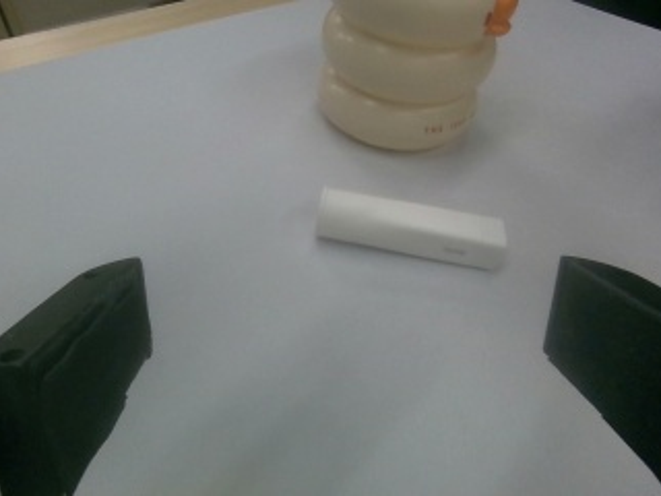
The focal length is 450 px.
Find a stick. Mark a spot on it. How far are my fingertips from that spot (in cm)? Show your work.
Where the fingertips would meet: at (342, 278), depth ≈ 11.4 cm
Stick: at (410, 226), depth ≈ 20.9 cm
Ahead = object depth − fingertip depth = 20.9 − 11.4 = 9.5 cm
Right of the fingertips ≈ 4.0 cm
Down from the fingertips ≈ -1.8 cm
Straight-line distance = √(ahead² + right² + down²) = √(9.5² + 4.0² + (-1.8)²) = 10.5 cm
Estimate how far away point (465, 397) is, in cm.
17.4
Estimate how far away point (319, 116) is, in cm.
29.8
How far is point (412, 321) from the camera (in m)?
0.196
